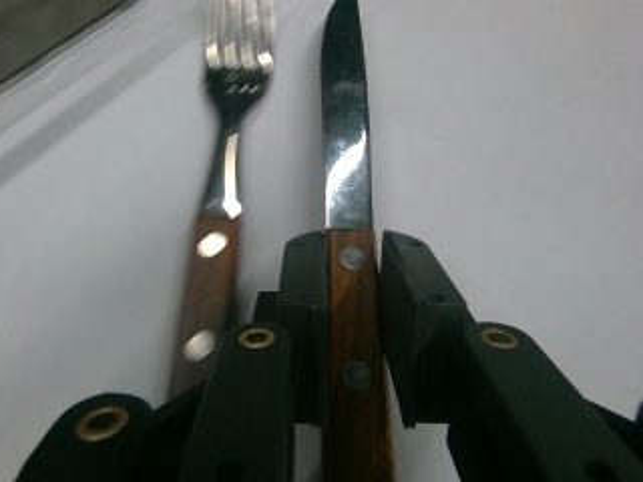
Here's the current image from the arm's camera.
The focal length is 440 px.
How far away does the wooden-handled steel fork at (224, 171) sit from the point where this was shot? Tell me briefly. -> Around 14 cm.
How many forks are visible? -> One fork.
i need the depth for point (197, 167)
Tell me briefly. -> 14 cm, roughly.
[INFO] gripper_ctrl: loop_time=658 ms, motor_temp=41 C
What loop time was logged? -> 658 ms
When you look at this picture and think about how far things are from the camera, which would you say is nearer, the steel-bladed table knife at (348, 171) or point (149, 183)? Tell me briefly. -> The steel-bladed table knife at (348, 171), I think.
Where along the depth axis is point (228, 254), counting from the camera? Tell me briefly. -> Close to 12 cm.
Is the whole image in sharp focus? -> No, the left side is noticeably blurry.
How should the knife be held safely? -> By its handle, away from the blade.
